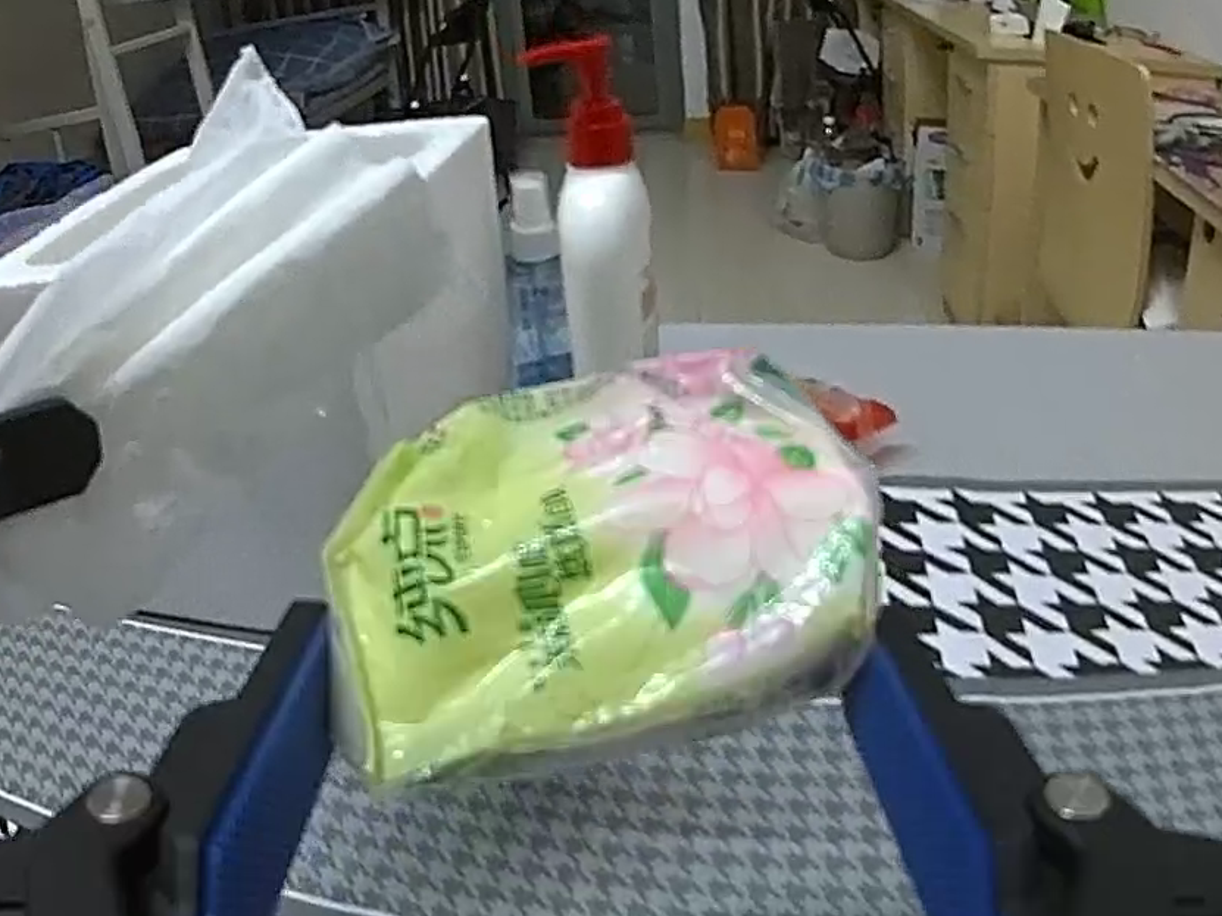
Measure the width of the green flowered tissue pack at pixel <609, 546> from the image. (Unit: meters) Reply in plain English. To grasp the green flowered tissue pack at pixel <609, 546>, the gripper must open about 0.071 m.
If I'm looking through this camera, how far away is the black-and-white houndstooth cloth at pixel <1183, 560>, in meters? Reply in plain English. The distance between the lens and the black-and-white houndstooth cloth at pixel <1183, 560> is 0.323 m.
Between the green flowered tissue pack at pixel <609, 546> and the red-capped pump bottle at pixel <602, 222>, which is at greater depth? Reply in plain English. Between the green flowered tissue pack at pixel <609, 546> and the red-capped pump bottle at pixel <602, 222>, the one lying at greater depth is the red-capped pump bottle.
